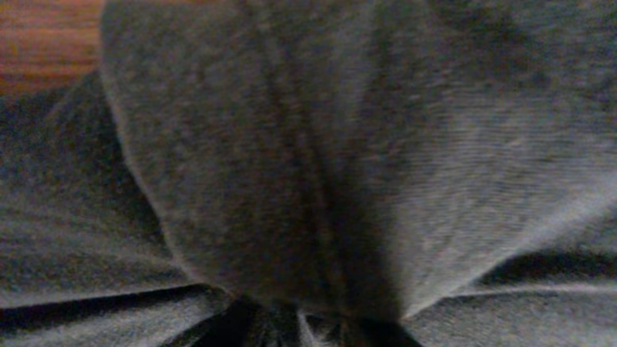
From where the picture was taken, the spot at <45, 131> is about 7.5 cm away.
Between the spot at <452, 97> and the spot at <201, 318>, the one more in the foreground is the spot at <452, 97>.
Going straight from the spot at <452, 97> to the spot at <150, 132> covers 7.6 cm.
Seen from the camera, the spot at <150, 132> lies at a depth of 7.9 cm.
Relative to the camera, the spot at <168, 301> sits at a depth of 9.6 cm.
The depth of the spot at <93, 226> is 8.3 cm.
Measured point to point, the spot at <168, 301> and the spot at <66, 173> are 4.7 cm apart.
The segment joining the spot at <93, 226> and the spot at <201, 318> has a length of 4.3 cm.
